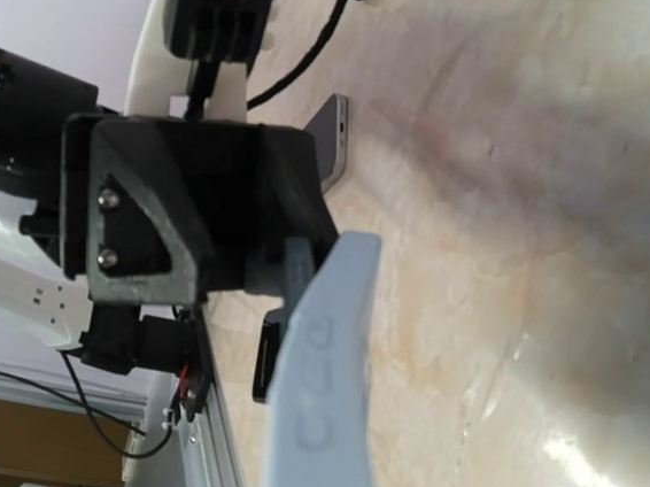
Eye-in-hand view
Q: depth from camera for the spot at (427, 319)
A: 26.3 cm, roughly.
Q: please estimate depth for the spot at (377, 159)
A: The camera is 34.8 cm from the spot at (377, 159).
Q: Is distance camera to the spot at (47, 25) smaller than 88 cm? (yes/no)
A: Yes
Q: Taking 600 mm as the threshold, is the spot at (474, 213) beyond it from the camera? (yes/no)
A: No
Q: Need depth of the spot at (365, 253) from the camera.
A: I'd estimate 12.7 cm.
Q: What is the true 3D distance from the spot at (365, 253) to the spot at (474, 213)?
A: Roughly 13.4 cm.
